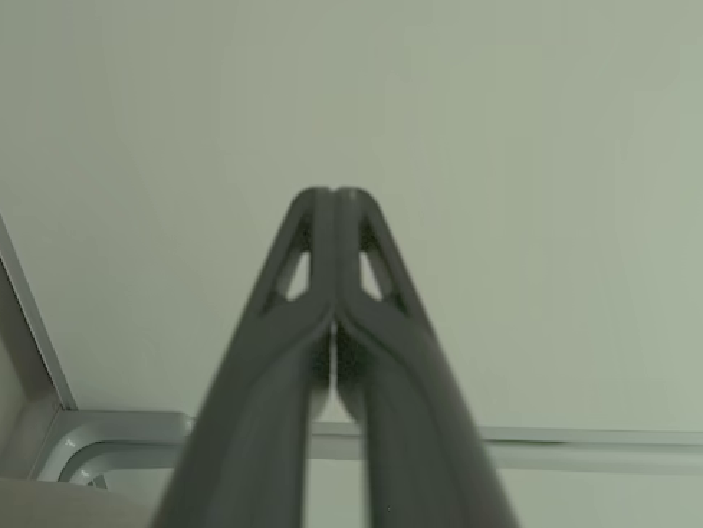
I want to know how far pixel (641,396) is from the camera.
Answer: Maybe 84.6 cm.
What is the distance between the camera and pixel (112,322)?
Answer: 82.6 cm from the camera.
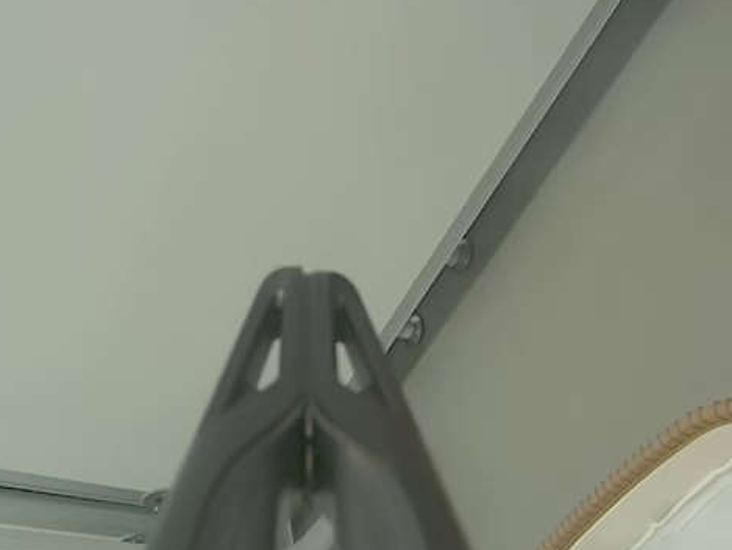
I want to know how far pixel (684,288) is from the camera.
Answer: Maybe 62.4 cm.
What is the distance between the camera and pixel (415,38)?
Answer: 65.3 cm from the camera.
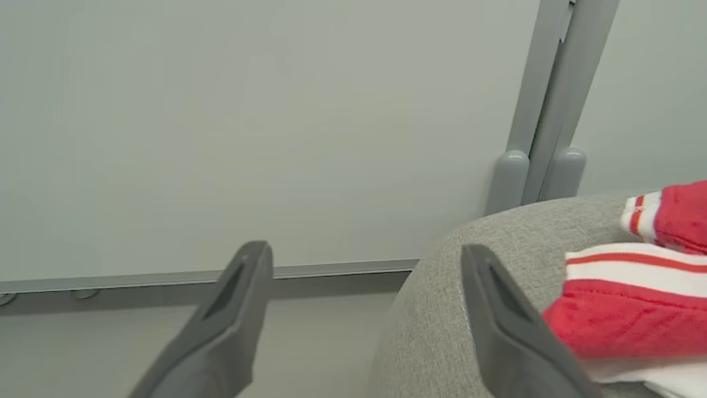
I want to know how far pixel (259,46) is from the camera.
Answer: Maybe 45.5 cm.
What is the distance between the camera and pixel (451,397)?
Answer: 20.8 cm from the camera.
